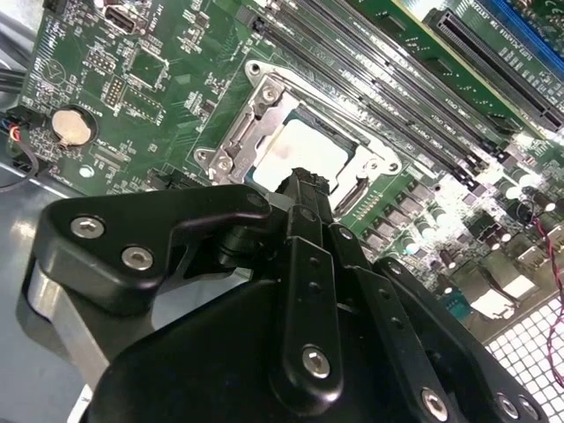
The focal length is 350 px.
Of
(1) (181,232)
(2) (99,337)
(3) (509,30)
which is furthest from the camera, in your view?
(3) (509,30)

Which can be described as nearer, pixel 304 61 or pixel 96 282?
pixel 96 282

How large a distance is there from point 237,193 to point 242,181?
0.091m

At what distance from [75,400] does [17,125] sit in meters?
0.133

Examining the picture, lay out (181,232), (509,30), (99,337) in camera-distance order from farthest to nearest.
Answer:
1. (509,30)
2. (181,232)
3. (99,337)

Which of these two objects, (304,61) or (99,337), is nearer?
(99,337)

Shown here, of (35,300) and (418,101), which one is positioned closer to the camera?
(35,300)

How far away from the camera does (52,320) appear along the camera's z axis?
0.236 ft

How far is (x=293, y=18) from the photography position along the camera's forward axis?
0.160 metres

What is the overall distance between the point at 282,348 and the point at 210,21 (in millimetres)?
157

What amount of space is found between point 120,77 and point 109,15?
3.2 centimetres

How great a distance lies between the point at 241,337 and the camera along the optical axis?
6.8cm

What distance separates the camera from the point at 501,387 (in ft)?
0.267

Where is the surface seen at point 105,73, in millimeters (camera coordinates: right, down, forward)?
(-89, -69, 177)

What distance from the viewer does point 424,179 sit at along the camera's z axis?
0.674 ft

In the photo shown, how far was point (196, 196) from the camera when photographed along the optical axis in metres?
0.097

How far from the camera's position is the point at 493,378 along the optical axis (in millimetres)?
83

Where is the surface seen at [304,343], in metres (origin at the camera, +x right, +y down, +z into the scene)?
(0.005, 0.025, 0.065)

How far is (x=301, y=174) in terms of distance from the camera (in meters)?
0.154

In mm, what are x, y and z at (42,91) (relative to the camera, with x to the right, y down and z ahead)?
(-124, -62, 181)

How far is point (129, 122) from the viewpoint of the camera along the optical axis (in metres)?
0.189
